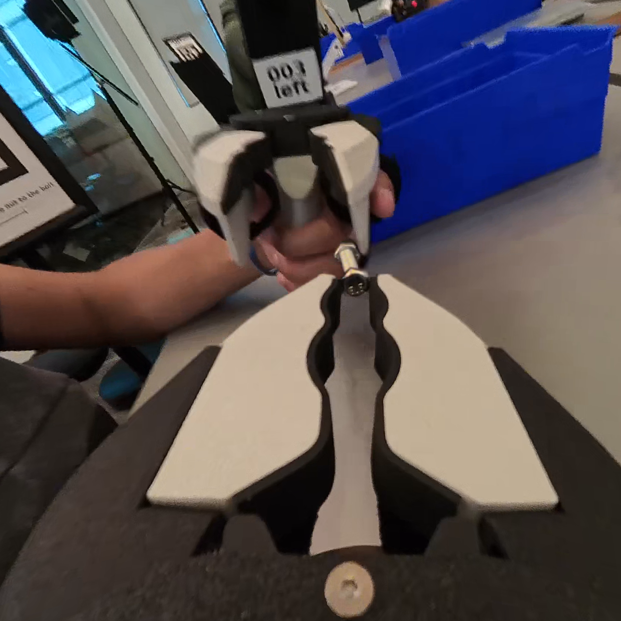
Input: Measure how far the bolt @ column 352, row 272 and point column 411, row 446 are from each other.
(A) 7.7 cm
(B) 5.0 cm
Output: (A)
Input: Need depth of point column 317, row 434 from the camera.
(A) 4.2 cm
(B) 12.9 cm
(C) 7.4 cm
(D) 22.5 cm
Output: (C)
Input: Compute the depth of the bolt @ column 352, row 272 in camera coordinates.
(A) 6.8 cm
(B) 27.9 cm
(C) 56.7 cm
(D) 13.8 cm
Output: (D)
Input: Can you estimate how far point column 451, row 348 is from point column 559, row 38?
(A) 45.0 cm
(B) 26.3 cm
(C) 15.4 cm
(D) 9.0 cm
Output: (A)
Input: Next, the distance between point column 89, row 165 and point column 246, row 170.
(A) 1031.1 cm
(B) 518.0 cm
(C) 2052.4 cm
(D) 4085.2 cm
Output: (B)
Input: Along the viewing direction, how far away is point column 411, row 446?
(A) 7.0 cm
(B) 4.0 cm
(C) 12.2 cm
(D) 2.3 cm
Output: (A)
Input: What depth would a depth sensor at the camera report for point column 451, row 348?
(A) 4.8 cm
(B) 2.5 cm
(C) 9.1 cm
Output: (C)
Input: From the camera, how far is point column 559, row 38?
(A) 37.1 cm
(B) 67.7 cm
(C) 123.5 cm
Output: (A)
